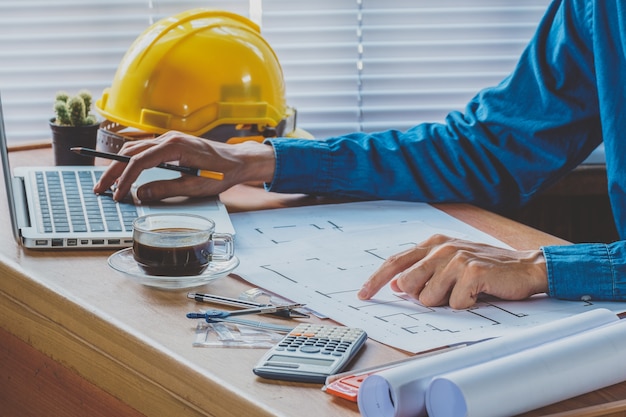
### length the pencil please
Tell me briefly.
I'd put the pencil at 0.20 m.

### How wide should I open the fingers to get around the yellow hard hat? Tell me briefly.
I'd put it at 0.24 m.

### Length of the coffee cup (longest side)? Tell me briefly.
Best guess, 0.11 m.

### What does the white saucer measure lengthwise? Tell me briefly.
I'd guess 0.14 m.

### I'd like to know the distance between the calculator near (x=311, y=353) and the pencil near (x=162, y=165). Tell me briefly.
approx 0.53 m

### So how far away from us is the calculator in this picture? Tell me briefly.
That's 1.46 m.

